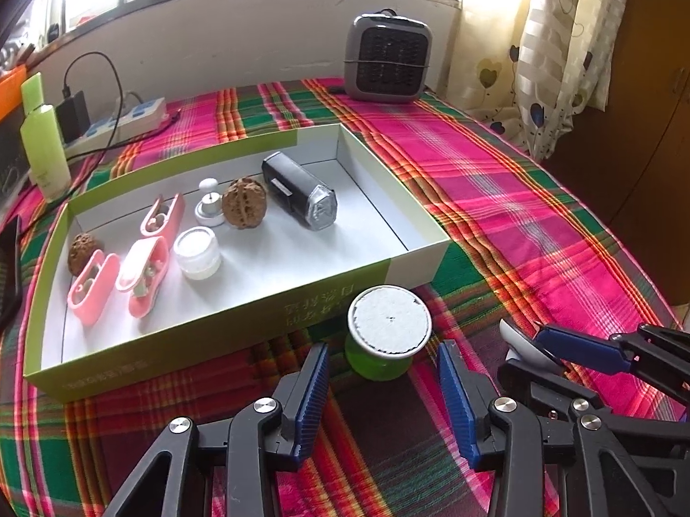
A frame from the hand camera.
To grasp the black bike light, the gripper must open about 0.027 m.
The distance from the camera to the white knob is 0.152 m.
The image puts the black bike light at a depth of 0.168 m.
